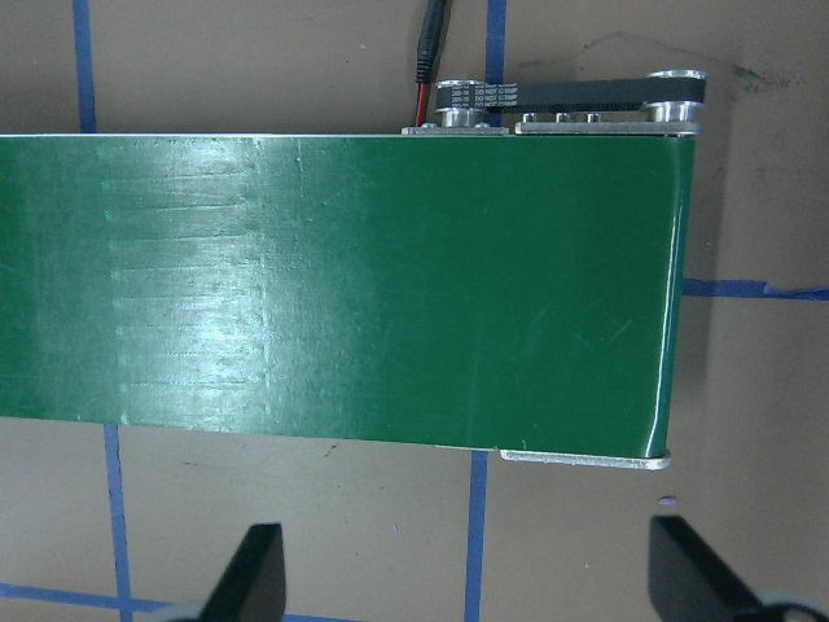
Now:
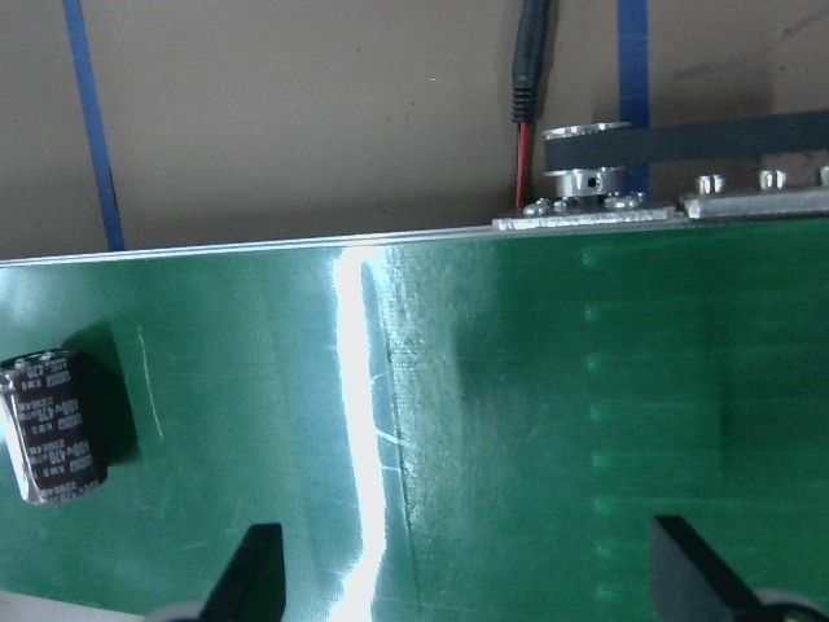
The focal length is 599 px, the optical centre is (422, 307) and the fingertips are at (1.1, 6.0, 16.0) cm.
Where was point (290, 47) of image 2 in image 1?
[258, 11]
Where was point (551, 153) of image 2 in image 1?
[440, 98]
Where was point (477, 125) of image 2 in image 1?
[390, 81]
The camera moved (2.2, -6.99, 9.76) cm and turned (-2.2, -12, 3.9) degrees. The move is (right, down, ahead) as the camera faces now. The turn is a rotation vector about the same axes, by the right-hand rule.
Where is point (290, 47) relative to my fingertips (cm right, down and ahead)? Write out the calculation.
Match in image 1: (258, 11)
Lens distortion: small
Without the rotation = (258, 11) rotated by (2.2, 12, -3.9) degrees = (366, 1)
Disparity in x = 366 − 290 = 76 px
Pixels from centre = 366 − 422 = -56 px
Depth = (focal length × move right − pixels from centre × move ahead) ÷ disparity = (599 × 2.2 − (-56) × 9.76) ÷ 76 = (1317.8 − (-546.56)) ÷ 76 = 1864.36 ÷ 76 = 24.5 cm
Right of the camera = (x − centre x) × depth ÷ focal length = (290 − 422) × 24.5 ÷ 599 = -5.4 cm
Down from the camera = (y − centre y) × depth ÷ focal length = (47 − 307) × 24.5 ÷ 599 = -10.6 cm
From the fingertips = (right, down, depth) − fingertips = (-5.4, -10.6, 24.5) − (1.1, 6.0, 16.0) = (-6.5, -16.6, 8.5) cm
Between the fingers? no
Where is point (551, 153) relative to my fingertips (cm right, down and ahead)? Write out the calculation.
Match in image 1: (440, 98)
Lens distortion: small
Without the rotation = (440, 98) rotated by (2.2, 12, -3.9) degrees = (553, 61)
Disparity in y = 61 − 153 = -92 px
Pixels from centre = 61 − 307 = -246 px
Depth = (focal length × move down − pixels from centre × move ahead) ÷ disparity = (599 × (-6.99) − (-246) × 9.76) ÷ (-92) = (-4187.01 − (-2400.96)) ÷ (-92) = -1786.05 ÷ (-92) = 19.4 cm
Right of the camera = (x − centre x) × depth ÷ focal length = (551 − 422) × 19.4 ÷ 599 = 4.2 cm
Down from the camera = (y − centre y) × depth ÷ focal length = (153 − 307) × 19.4 ÷ 599 = -5.0 cm
From the fingertips = (right, down, depth) − fingertips = (4.2, -5.0, 19.4) − (1.1, 6.0, 16.0) = (3.1, -11.0, 3.4) cm
Between the fingers? no
